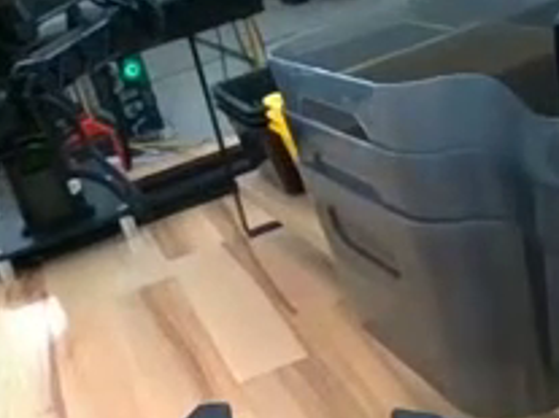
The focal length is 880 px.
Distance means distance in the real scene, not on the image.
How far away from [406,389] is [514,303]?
13.5 centimetres

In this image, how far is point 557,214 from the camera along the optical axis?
28.3 centimetres

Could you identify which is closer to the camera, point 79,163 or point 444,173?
point 444,173

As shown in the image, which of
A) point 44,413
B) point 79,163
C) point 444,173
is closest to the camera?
point 444,173

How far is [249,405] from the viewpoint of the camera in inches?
17.12

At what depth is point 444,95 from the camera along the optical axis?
0.264m

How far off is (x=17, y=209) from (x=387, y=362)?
45.7 centimetres

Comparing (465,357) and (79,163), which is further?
(79,163)

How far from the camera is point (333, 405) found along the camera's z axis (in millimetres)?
416

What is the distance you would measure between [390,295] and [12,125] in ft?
1.422

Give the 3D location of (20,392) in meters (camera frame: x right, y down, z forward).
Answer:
(-0.157, 0.111, 0.513)

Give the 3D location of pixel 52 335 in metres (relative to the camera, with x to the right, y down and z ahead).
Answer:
(-0.155, 0.087, 0.583)

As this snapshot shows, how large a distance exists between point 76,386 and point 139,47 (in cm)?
51.4

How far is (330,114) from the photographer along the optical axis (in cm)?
31.6

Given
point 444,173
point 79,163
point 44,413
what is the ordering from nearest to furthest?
point 444,173
point 44,413
point 79,163

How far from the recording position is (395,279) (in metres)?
0.328

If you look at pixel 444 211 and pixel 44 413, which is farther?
pixel 44 413

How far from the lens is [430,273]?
29.7 centimetres

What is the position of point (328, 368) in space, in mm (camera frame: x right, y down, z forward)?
(25, 83, 450)

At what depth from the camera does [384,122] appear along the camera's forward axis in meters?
0.280

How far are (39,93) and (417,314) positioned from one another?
463mm

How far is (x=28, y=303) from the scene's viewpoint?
2.124 ft

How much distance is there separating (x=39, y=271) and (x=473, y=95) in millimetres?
519
